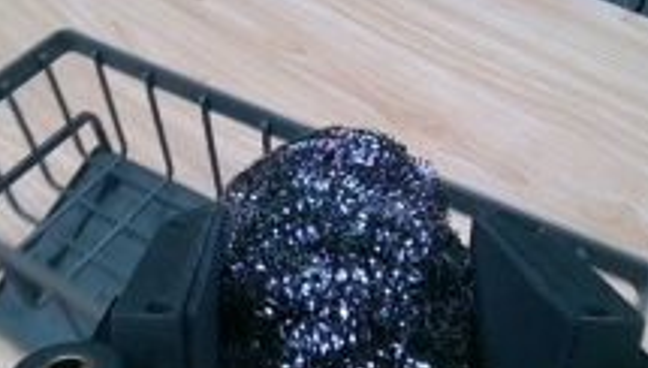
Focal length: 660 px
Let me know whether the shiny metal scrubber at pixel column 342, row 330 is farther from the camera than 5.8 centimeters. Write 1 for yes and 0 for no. 1
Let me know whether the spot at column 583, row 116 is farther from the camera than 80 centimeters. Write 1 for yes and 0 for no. 0
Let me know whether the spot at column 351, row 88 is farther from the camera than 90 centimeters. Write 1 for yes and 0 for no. 0
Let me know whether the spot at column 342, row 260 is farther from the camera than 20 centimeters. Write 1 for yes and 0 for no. 0
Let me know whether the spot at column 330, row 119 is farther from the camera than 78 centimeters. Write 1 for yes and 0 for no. 0
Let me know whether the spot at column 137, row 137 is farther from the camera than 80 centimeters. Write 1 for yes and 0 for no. 0
